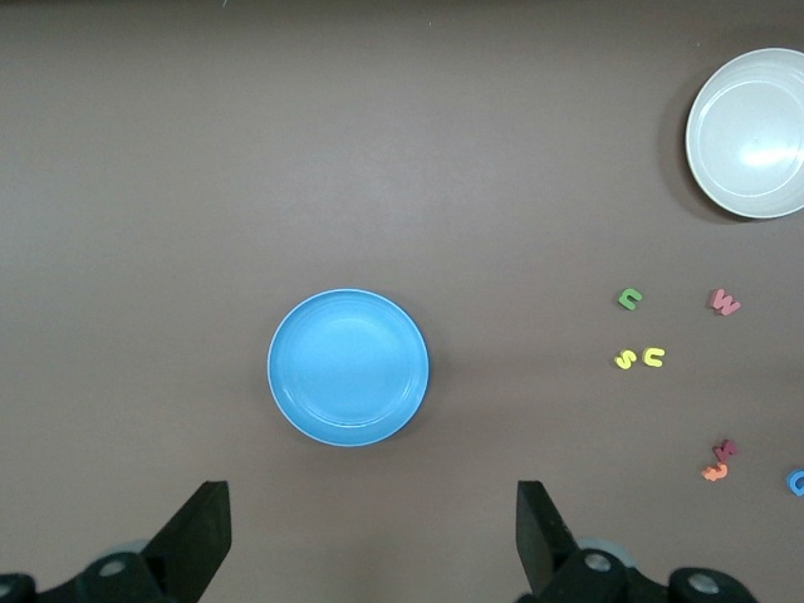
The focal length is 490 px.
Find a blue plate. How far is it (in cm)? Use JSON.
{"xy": [347, 352], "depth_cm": 61.6}
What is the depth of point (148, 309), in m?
0.615
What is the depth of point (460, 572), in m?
0.651
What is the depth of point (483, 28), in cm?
58.6
